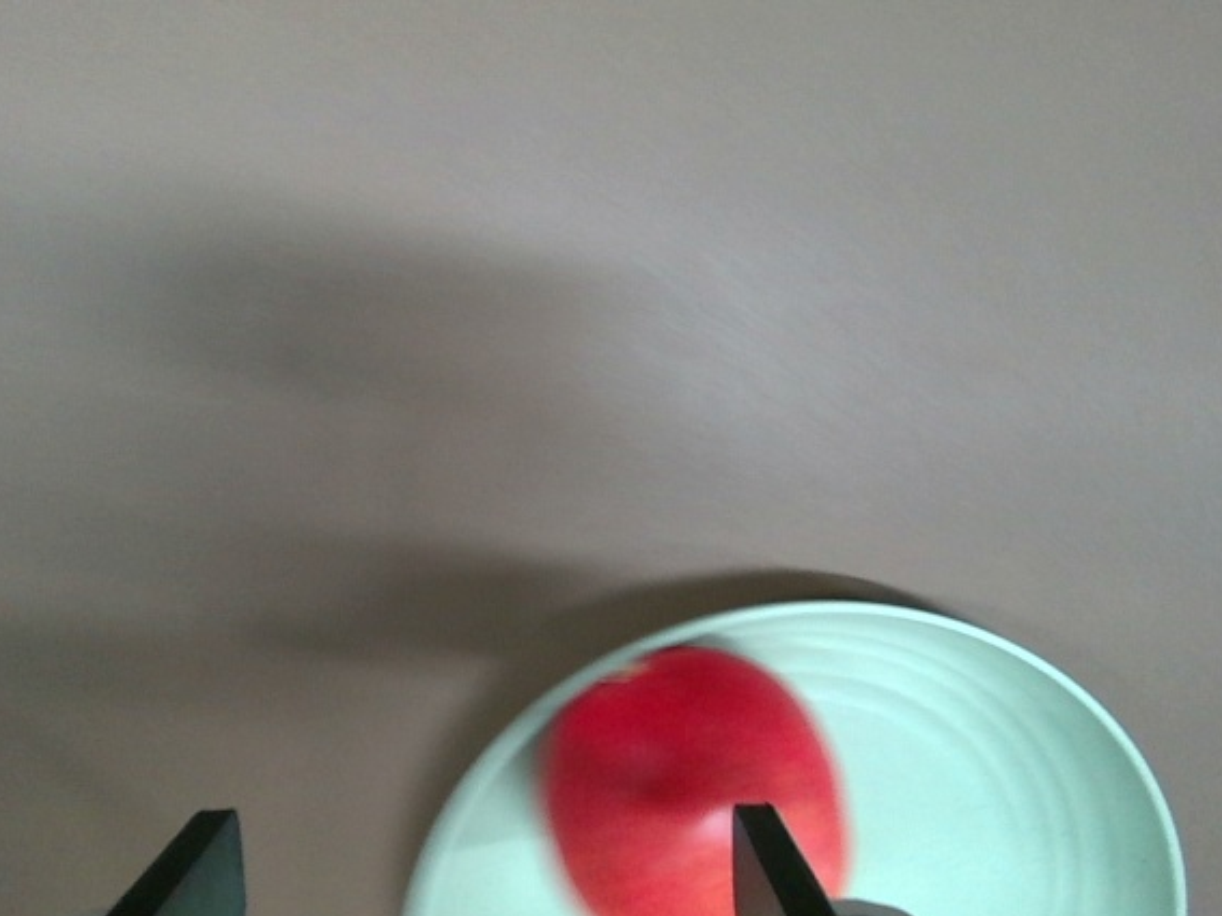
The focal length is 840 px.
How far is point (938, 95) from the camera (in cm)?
21.4
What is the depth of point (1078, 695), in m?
0.23
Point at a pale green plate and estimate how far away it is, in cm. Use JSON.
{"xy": [1014, 798], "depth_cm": 24.9}
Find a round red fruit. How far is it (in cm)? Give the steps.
Pixel: (695, 811)
Opposite edges: (587, 904), (800, 706)
Span in the image = √((800 − 587)² + (904 − 706)²) = 291 px
Real span ≈ 7.1 cm
Depth = focal length × real span / span in the image = 840 × 7.1 / 291 = 20.5 cm
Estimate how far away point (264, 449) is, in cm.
23.1
